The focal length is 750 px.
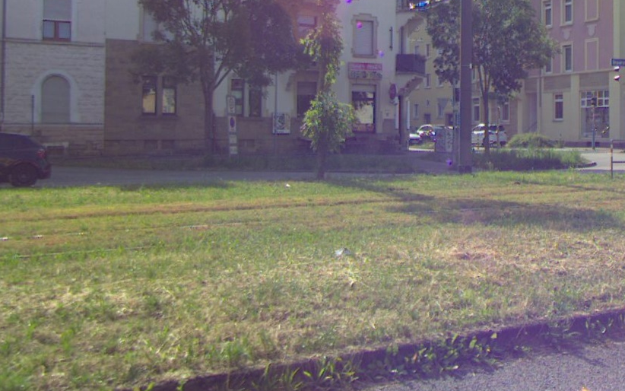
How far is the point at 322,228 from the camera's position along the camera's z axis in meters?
8.84

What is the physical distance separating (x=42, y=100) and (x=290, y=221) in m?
28.0

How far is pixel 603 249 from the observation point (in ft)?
23.4

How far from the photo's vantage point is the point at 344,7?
131 feet

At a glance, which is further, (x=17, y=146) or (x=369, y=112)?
(x=369, y=112)

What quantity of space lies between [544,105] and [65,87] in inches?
1353

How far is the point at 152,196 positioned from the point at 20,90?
2441 cm

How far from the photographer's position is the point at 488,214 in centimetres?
980

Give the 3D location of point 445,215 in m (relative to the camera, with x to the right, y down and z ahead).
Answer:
(1.84, 0.27, 10.21)

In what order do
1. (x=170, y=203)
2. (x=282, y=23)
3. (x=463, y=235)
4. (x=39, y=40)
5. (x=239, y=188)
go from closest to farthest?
(x=463, y=235)
(x=170, y=203)
(x=239, y=188)
(x=282, y=23)
(x=39, y=40)

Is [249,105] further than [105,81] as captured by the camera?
Yes

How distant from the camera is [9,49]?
3403 centimetres

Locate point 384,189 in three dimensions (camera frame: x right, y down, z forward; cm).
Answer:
(133, -11, 1367)

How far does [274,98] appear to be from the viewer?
38756 mm

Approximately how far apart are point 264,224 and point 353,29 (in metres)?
32.3

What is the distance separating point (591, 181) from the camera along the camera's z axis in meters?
15.1

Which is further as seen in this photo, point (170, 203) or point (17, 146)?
point (17, 146)

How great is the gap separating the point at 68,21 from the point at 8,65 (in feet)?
10.1

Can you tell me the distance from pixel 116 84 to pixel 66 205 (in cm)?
2512

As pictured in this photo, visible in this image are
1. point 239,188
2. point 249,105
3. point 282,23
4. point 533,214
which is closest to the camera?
point 533,214

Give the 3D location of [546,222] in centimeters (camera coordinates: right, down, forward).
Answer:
(291, 34, 909)

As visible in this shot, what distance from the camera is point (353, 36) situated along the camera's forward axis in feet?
132

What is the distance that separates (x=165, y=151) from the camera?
3272 centimetres
